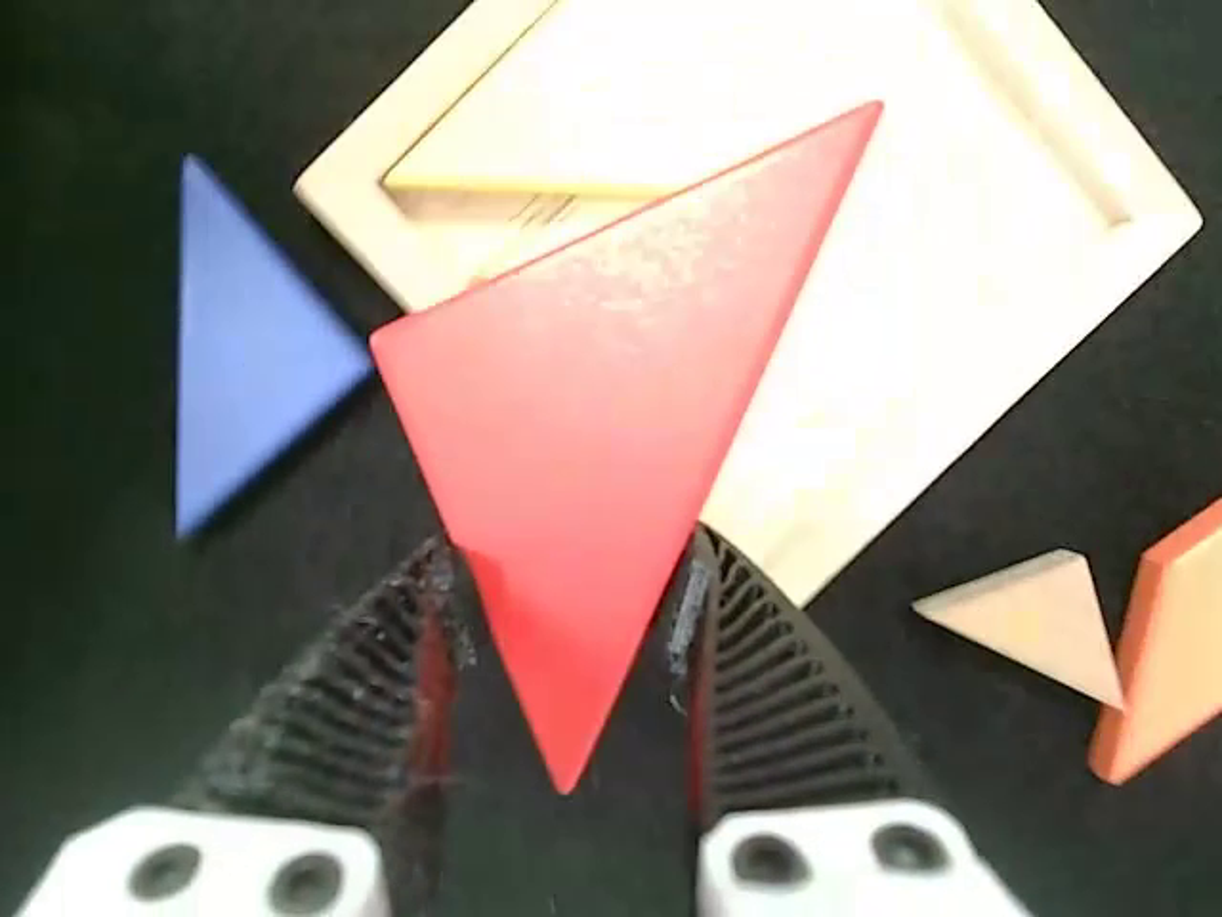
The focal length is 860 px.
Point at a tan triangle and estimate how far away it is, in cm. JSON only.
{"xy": [1033, 621], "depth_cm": 17.6}
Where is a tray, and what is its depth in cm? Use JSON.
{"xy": [953, 228], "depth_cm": 17.2}
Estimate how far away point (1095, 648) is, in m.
0.18
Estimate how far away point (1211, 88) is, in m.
0.17
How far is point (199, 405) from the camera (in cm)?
16.1
